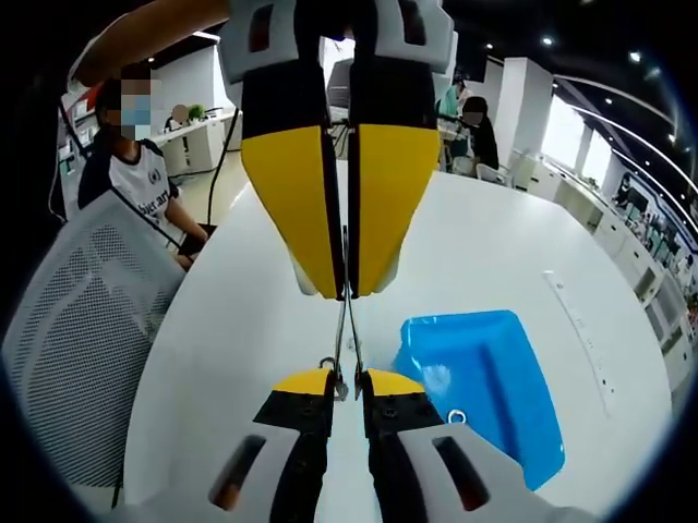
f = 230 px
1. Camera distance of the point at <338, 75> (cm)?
It's 67.5 cm away.
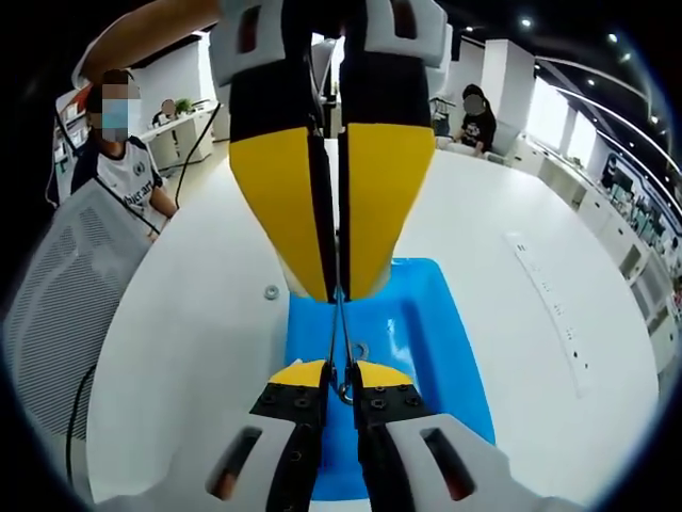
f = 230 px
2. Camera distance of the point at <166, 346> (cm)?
It's 16.0 cm away.
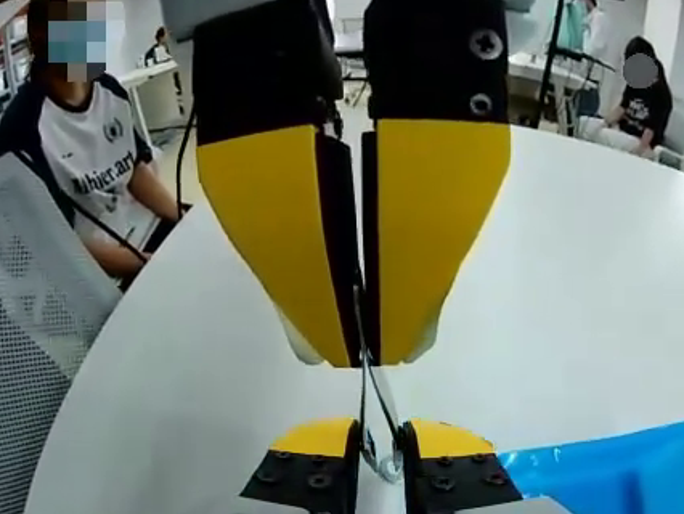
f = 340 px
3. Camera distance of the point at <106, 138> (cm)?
It's 58.7 cm away.
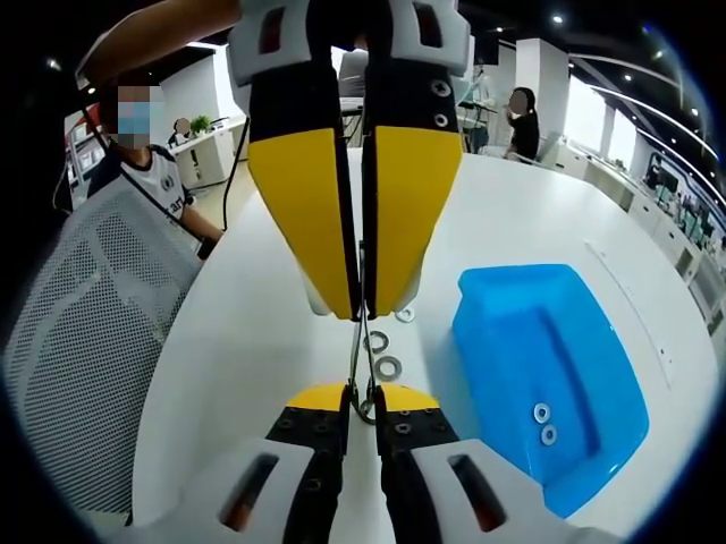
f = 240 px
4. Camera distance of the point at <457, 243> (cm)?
It's 26.4 cm away.
